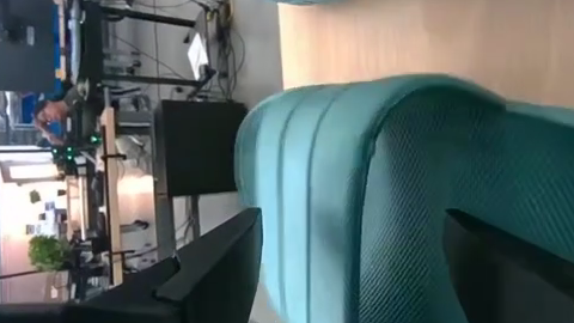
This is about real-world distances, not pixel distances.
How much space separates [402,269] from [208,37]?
9.917 ft

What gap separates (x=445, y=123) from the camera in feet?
0.377

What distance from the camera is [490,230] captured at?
0.086m

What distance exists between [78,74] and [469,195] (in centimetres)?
300.6

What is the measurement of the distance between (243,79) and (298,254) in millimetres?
2594

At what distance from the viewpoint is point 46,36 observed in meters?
2.589

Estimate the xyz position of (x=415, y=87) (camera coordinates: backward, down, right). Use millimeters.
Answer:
(-105, -20, 36)

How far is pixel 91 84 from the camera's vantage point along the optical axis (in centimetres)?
280.1

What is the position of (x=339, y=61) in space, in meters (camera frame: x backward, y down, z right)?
(-0.202, -0.053, 0.028)

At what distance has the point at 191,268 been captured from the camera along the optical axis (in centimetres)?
7.1

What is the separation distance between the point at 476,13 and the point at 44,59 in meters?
2.991

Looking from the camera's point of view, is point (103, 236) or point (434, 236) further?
point (103, 236)

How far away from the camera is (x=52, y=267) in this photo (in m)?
2.395

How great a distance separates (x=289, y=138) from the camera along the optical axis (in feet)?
0.458

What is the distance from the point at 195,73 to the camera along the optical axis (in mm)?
3138

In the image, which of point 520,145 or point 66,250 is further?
point 66,250

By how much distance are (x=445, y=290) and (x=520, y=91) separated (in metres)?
0.069

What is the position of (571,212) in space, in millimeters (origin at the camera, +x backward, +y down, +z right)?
(-94, 13, 74)

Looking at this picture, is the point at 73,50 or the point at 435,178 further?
the point at 73,50

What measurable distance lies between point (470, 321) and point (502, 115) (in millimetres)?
58

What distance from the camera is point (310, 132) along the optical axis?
0.128 metres
